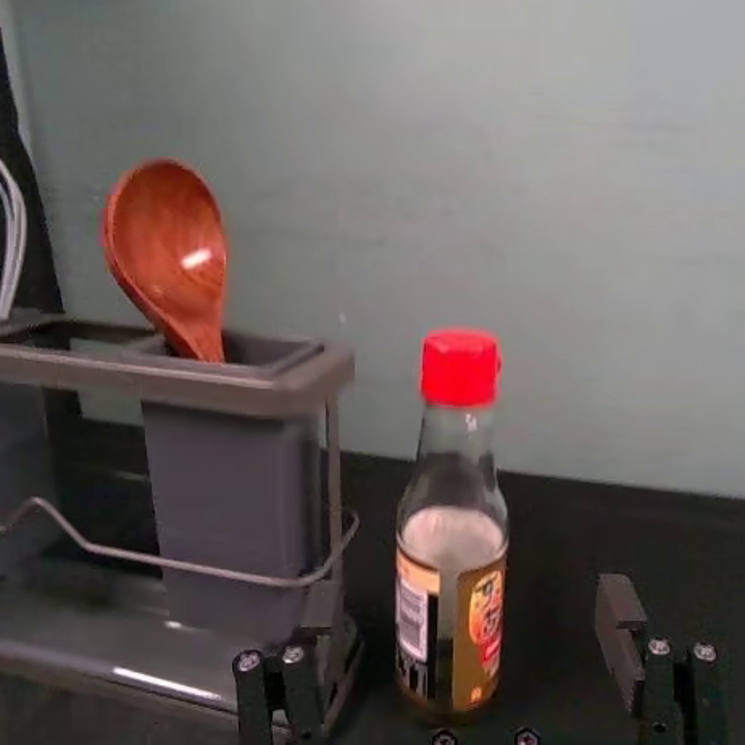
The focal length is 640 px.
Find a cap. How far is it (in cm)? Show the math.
Location: (461, 363)
Endpoints: (423, 368), (499, 368)
Size in pixels = 499 - 423 = 76 px
Real size: about 2.7 cm
Depth = focal length * real size / size in pixels = 640 * 2.7 / 76 = 22.7 cm
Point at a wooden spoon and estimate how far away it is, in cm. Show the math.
Location: (163, 237)
Endpoints: (165, 160), (165, 336)
Size in pixels = 336 - 160 = 176 px
Real size: about 7.1 cm
Depth = focal length * real size / size in pixels = 640 * 7.1 / 176 = 25.8 cm
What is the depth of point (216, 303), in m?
0.27
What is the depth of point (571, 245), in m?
0.75
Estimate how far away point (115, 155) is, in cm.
83.3
